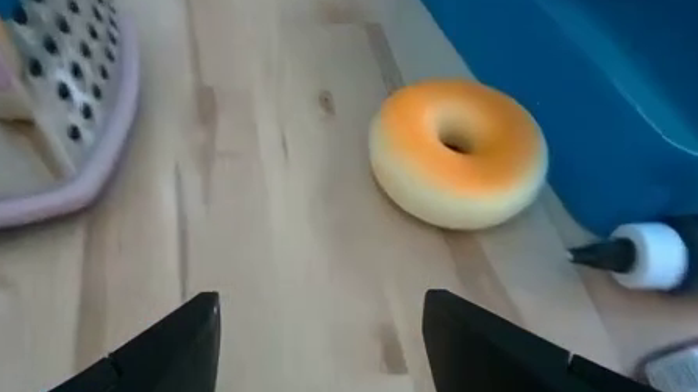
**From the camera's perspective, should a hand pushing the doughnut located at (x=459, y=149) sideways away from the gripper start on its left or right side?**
left

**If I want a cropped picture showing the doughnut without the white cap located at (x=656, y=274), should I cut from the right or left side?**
right

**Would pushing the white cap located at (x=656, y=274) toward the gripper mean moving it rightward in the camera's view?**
no

